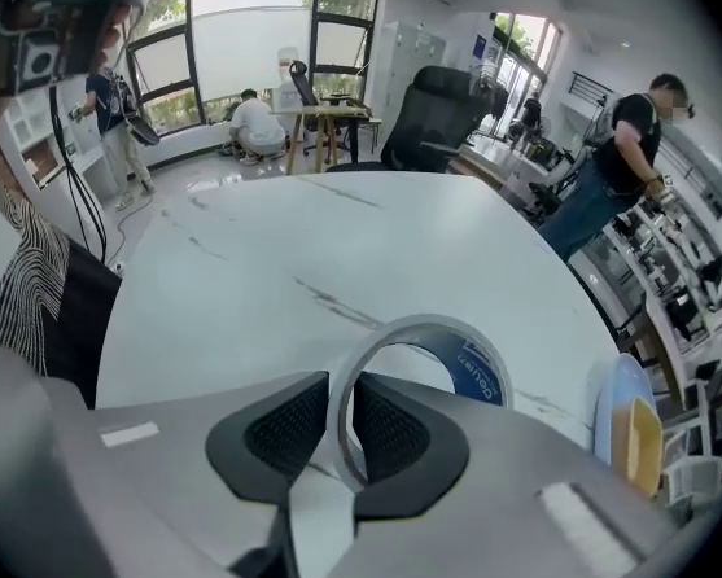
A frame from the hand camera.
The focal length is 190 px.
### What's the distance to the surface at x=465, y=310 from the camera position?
approximately 19.6 centimeters

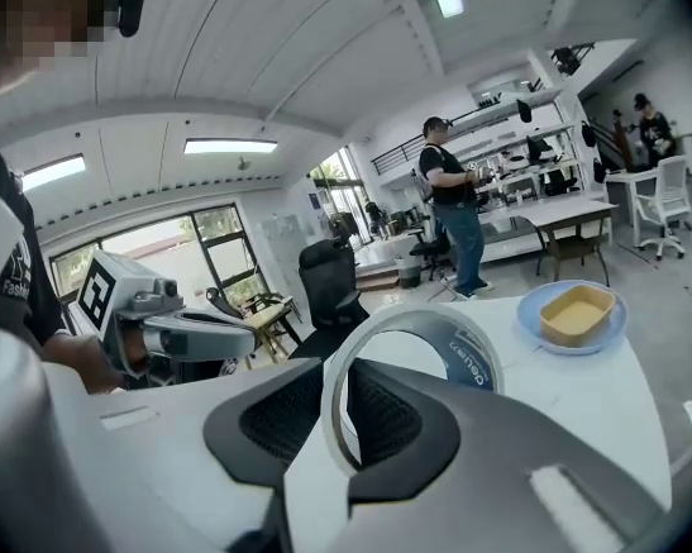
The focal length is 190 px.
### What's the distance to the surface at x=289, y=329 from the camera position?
approximately 134.7 centimeters

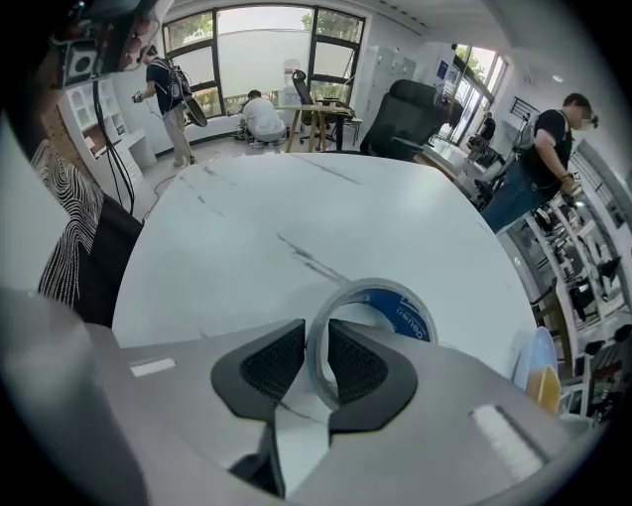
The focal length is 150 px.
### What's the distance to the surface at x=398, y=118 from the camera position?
approximately 72.9 centimeters

